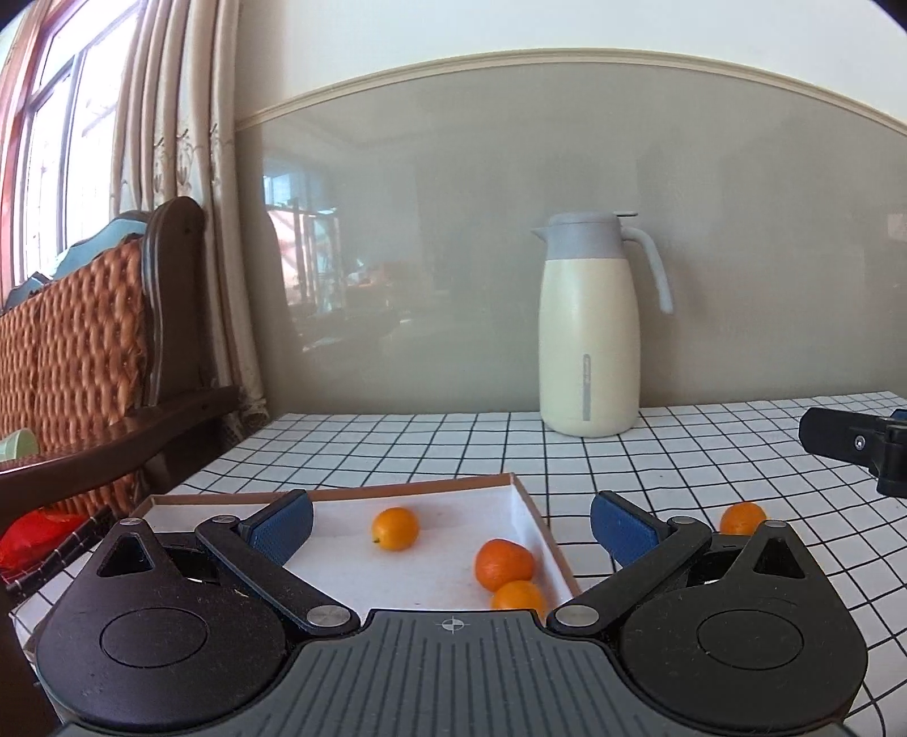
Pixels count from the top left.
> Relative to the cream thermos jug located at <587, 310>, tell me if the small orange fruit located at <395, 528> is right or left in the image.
Left.
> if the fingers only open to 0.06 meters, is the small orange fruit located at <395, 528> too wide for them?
No.
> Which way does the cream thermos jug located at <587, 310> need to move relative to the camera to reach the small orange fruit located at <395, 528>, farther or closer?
Closer.
